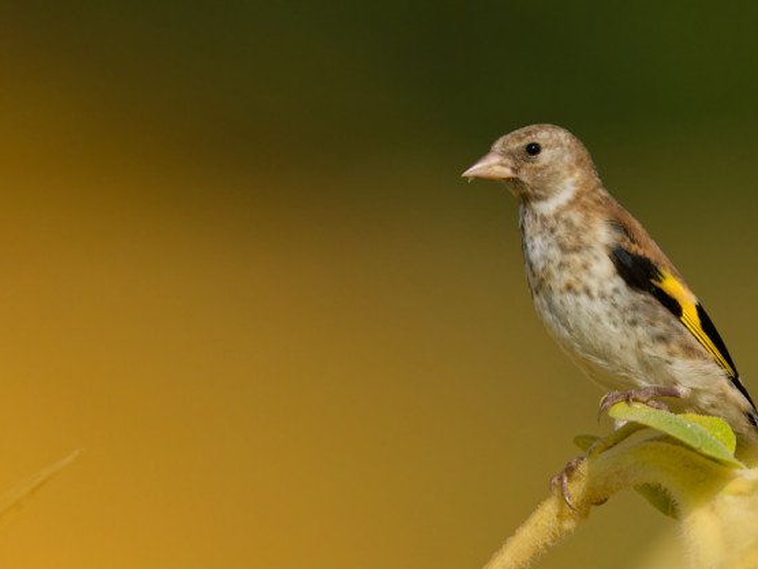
the bird length: 4.4in.
